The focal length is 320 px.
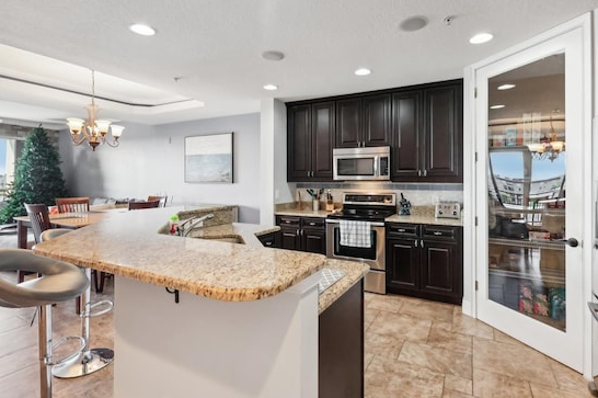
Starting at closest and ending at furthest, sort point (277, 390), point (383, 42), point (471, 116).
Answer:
1. point (277, 390)
2. point (383, 42)
3. point (471, 116)

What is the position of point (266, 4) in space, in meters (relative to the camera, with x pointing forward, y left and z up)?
(1.98, 0.20, 1.23)

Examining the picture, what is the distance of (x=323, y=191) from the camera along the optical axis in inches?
188

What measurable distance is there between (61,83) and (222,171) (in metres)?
2.55

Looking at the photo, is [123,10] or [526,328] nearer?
[123,10]

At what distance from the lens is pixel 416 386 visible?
6.87 feet

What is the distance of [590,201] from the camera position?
2.10 metres

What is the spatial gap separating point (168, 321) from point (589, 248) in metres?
2.64

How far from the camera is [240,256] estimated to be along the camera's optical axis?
1.15 meters

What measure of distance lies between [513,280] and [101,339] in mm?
3588

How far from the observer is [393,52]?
107 inches

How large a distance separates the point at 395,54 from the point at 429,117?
3.81 ft

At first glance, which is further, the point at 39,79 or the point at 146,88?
the point at 146,88

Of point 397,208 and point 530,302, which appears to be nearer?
point 530,302

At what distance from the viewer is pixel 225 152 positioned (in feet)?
18.5

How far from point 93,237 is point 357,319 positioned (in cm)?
134

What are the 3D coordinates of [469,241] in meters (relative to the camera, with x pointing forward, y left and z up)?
(3.13, -1.70, -0.42)

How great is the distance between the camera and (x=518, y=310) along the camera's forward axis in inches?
105

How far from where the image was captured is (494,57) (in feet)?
9.10

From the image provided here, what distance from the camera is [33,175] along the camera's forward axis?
273 inches

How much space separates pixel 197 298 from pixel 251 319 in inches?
11.0

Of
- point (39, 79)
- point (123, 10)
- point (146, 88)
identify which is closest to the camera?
point (123, 10)

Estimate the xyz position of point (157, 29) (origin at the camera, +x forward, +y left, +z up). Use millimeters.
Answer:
(2300, 1031, 1241)
